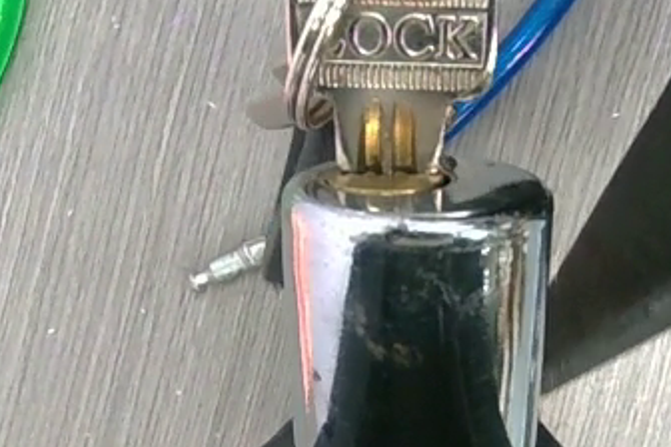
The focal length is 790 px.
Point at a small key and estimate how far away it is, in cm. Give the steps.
Pixel: (406, 56)
Edges: (288, 36), (494, 36)
Size in the image = 494 - 288 = 206 px
Actual size ≈ 1.8 cm
Depth = focal length × actual size / size in the image = 790 × 1.8 / 206 = 6.9 cm
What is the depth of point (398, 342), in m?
0.067
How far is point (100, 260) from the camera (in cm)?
29.0
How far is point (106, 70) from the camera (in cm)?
29.0
